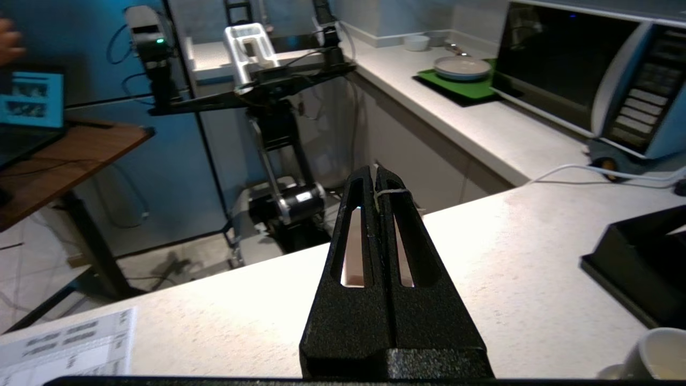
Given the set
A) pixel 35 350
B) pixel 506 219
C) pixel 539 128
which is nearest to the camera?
pixel 35 350

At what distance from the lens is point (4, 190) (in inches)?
31.71

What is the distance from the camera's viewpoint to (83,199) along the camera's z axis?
1512 mm

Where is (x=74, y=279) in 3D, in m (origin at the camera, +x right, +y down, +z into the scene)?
(-1.167, 0.346, 1.491)

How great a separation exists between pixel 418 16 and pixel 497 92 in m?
0.764

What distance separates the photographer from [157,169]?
159.3cm

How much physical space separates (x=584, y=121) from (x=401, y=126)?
0.584 meters

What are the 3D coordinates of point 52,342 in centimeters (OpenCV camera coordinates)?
(-39.0, 19.1, 46.1)

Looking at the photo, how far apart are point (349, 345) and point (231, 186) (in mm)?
1834

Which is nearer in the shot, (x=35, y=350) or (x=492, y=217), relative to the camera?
(x=35, y=350)

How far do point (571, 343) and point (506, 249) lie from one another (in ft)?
0.555

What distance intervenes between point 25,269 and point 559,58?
7.691ft

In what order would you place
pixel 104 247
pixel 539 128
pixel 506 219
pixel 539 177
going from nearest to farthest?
pixel 506 219, pixel 539 177, pixel 539 128, pixel 104 247

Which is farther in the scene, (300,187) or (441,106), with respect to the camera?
(300,187)

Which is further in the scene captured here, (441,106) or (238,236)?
(238,236)

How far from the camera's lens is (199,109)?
4.001ft

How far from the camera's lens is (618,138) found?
761mm

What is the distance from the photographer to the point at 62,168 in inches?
35.76

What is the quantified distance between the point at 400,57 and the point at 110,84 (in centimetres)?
112.0

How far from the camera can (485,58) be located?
1448mm

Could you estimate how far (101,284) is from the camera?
1.469m

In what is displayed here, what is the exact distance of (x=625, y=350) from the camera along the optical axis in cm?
43.7

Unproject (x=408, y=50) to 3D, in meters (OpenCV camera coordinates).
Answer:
(0.285, -0.665, 1.558)
